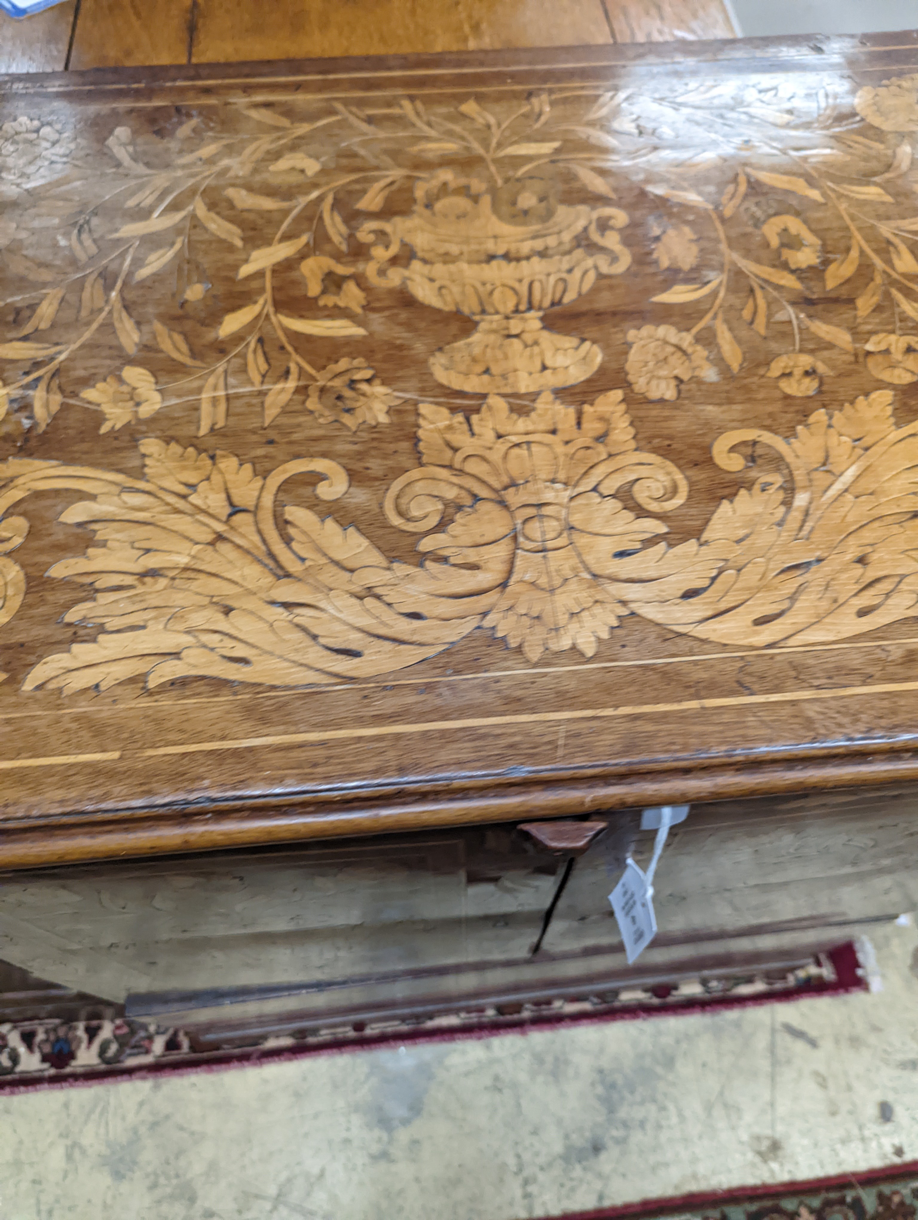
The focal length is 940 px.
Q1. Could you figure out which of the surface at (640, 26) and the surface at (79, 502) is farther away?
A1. The surface at (640, 26), it's more distant.

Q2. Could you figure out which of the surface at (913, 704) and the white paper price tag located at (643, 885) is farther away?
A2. The white paper price tag located at (643, 885), it's more distant.

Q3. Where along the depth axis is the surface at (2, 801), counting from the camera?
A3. The camera is 42.7 centimetres from the surface at (2, 801).

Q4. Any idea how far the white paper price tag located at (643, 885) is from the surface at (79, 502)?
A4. Roughly 38.3 centimetres.

